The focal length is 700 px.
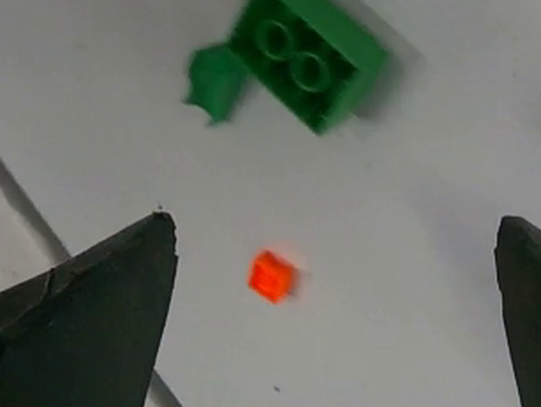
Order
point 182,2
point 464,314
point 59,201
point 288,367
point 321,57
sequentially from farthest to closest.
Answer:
point 59,201 > point 288,367 > point 182,2 > point 464,314 > point 321,57

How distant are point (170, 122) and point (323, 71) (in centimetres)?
9.8

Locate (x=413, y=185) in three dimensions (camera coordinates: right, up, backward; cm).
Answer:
(5.1, 0.6, -24.3)

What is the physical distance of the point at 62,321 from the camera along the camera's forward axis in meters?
0.100

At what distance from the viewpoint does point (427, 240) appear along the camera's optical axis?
0.817ft

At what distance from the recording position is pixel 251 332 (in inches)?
12.96

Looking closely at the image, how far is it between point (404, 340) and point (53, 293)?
19.5cm

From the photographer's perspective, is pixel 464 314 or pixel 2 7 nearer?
pixel 464 314

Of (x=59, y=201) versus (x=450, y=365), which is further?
(x=59, y=201)

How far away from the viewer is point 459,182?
0.760ft

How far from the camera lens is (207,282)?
0.334 meters

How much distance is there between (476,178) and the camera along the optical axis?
0.744 feet

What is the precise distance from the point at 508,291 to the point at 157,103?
206mm

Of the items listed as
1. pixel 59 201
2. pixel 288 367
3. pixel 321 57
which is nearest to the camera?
pixel 321 57

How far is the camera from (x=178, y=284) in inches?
13.71

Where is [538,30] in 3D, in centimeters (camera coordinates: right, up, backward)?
(7.9, 5.1, -19.4)

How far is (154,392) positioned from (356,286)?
166 mm

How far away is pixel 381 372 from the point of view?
29.0 cm

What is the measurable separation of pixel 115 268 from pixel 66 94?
0.244 m

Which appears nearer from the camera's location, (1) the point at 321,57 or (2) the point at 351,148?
(1) the point at 321,57

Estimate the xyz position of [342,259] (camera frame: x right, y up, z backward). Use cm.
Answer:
(2.9, -2.2, -27.8)

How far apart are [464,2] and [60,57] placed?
204 millimetres

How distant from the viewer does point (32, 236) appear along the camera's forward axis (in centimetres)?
40.5
